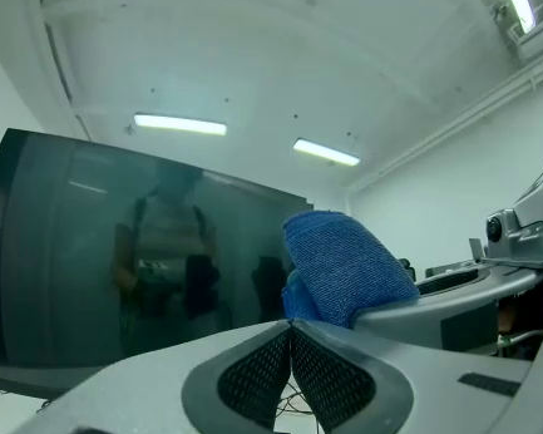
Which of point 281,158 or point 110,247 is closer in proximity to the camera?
point 110,247

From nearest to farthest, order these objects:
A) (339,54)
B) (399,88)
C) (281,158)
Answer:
1. (339,54)
2. (399,88)
3. (281,158)

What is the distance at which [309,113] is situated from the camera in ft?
8.957

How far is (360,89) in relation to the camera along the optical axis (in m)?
2.269

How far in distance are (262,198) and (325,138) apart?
3.286 metres

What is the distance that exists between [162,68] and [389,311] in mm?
3085

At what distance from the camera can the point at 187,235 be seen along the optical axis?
0.902 feet

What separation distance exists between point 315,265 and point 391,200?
3.722 m

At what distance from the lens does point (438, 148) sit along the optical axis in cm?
233.8

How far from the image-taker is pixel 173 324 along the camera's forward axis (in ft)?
0.756

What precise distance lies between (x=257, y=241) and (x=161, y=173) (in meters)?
0.197

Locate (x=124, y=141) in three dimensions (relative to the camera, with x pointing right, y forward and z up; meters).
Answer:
(-2.648, 2.875, 1.384)

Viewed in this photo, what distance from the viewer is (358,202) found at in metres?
3.839

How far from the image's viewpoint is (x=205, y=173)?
313 mm

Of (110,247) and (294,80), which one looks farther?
(294,80)

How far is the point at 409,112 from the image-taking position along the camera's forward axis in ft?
8.078

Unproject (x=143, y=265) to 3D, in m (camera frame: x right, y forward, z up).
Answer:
(-0.175, 0.229, -0.064)

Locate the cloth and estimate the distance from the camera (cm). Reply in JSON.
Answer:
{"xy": [342, 264], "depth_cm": 10.8}
